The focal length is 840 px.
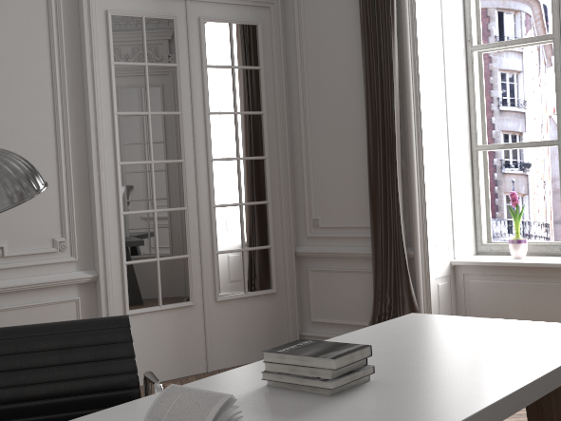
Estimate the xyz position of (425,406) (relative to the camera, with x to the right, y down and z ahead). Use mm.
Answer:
(375, 504, 2167)

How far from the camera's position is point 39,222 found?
5355 mm

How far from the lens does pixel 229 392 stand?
2432mm

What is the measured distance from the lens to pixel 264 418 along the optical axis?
214 centimetres

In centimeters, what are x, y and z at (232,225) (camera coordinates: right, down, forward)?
(-35, 11, 610)

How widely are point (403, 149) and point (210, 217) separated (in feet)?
4.76

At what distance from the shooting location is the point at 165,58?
5.80 m

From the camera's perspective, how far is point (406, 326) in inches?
129

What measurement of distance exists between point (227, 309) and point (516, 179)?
162 inches

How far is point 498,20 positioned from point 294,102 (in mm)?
3453

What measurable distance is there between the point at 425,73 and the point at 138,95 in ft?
6.48

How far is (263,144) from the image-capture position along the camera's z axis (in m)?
6.25

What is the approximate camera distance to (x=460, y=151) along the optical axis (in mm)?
6095

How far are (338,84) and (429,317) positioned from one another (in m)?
3.03

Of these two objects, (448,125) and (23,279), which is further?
(448,125)

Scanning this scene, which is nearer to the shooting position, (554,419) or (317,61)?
(554,419)

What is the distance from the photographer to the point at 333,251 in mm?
6199

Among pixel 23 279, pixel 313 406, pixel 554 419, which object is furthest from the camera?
pixel 23 279

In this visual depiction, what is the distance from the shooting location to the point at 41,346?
274cm

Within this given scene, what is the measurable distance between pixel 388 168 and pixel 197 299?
1.62m

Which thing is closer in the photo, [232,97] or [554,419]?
[554,419]

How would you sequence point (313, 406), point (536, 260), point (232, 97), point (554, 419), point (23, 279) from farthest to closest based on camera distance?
1. point (232, 97)
2. point (536, 260)
3. point (23, 279)
4. point (554, 419)
5. point (313, 406)

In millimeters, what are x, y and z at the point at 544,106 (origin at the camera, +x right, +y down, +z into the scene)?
(2737, -1073, 8638)
